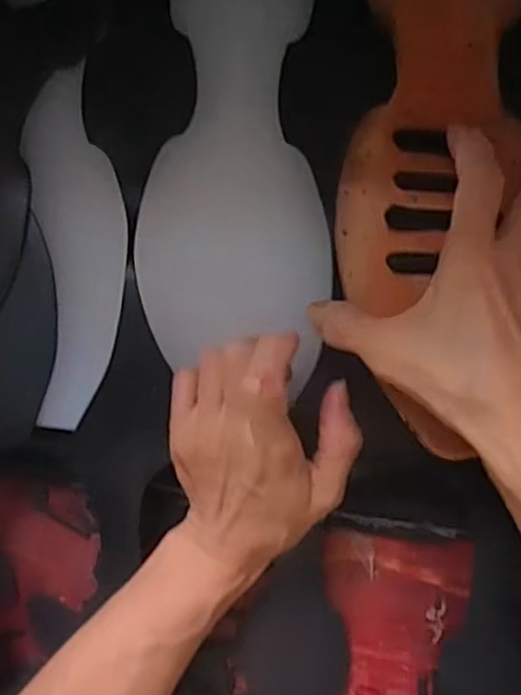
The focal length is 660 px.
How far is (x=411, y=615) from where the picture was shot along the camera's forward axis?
1.182 feet

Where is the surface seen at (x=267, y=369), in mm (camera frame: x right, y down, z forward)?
(3, 11, 288)

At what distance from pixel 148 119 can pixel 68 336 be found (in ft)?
0.399

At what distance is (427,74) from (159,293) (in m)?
0.168

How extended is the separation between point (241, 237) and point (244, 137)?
0.173 ft

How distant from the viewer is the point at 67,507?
392 mm

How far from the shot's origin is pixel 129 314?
1.137 ft

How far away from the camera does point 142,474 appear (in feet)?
1.171

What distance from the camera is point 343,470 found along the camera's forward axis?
0.316m

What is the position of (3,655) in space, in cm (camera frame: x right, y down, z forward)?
(-15.4, 18.5, 37.7)

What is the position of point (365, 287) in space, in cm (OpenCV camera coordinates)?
(5.1, -2.7, 32.1)

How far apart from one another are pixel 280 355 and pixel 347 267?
61 mm

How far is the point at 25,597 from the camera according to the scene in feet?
1.267

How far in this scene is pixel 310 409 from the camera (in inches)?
12.84

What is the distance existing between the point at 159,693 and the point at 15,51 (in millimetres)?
347

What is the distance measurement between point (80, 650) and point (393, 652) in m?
0.176

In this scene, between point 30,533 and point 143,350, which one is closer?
point 143,350

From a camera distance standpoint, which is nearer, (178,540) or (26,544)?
(178,540)

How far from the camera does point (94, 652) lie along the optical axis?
1.003 ft

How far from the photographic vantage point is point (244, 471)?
1.014ft

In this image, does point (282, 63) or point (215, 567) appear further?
point (282, 63)
